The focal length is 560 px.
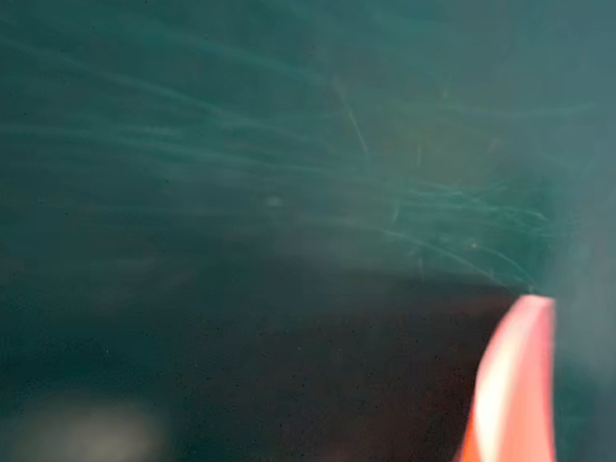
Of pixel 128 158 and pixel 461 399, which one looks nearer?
pixel 128 158

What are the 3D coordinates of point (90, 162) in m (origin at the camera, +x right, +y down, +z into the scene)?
(-0.027, -0.008, 0.087)

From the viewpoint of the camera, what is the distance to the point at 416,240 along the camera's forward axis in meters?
0.115

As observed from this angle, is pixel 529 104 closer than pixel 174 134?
No

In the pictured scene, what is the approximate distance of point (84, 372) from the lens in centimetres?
9.0

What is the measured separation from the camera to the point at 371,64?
0.340 feet

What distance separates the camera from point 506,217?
12.7 cm

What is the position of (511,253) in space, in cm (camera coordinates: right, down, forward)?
(5.1, 0.5, 13.1)

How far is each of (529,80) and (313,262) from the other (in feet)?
0.212

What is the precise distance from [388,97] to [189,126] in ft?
0.119

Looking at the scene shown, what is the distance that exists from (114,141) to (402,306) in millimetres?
60

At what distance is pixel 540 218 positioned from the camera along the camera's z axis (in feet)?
0.439

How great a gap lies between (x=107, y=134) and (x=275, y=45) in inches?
1.10

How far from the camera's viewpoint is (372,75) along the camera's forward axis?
0.343ft

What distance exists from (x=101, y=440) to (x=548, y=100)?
112mm

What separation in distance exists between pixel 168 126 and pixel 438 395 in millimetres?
79

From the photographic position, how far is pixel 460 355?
0.419 ft

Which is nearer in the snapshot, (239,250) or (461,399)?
(239,250)

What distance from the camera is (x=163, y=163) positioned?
0.298 feet

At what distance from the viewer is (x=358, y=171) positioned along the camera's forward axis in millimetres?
106

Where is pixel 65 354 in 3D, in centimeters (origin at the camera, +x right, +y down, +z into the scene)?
(-3.2, 1.7, 8.9)
